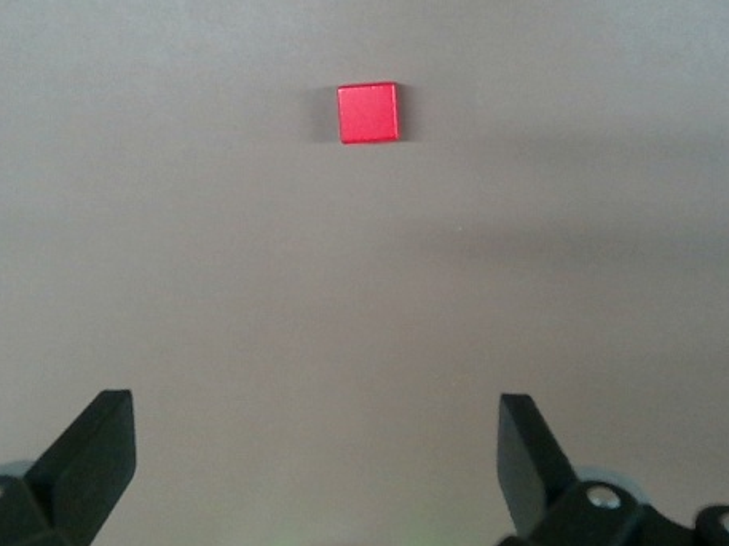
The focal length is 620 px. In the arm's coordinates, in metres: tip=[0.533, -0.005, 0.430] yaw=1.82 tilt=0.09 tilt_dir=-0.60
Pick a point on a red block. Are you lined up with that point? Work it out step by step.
Red block: pixel (367, 114)
Spot straight below the gripper: (374, 197)
Offset right in the image: about -0.003 m
Offset up in the image: about 0.080 m
Image right, in the arm's axes = (cos(yaw), sin(yaw)) = (cos(1.82), sin(1.82)) = (-0.247, 0.969)
Image up, in the arm's axes = (-sin(yaw), cos(yaw)) = (-0.969, -0.247)
Move = offset right * image right + offset up * image up = -0.003 * (-0.247, 0.969) + 0.080 * (-0.969, -0.247) = (-0.077, -0.023) m
Target = tip + move = (0.533, -0.005) + (-0.077, -0.023) = (0.456, -0.028) m
Length of the move = sqrt((-0.077)^2 + (-0.023)^2) = 0.080 m
Lined up (within 0.02 m)? 0.080 >= 0.02, so no
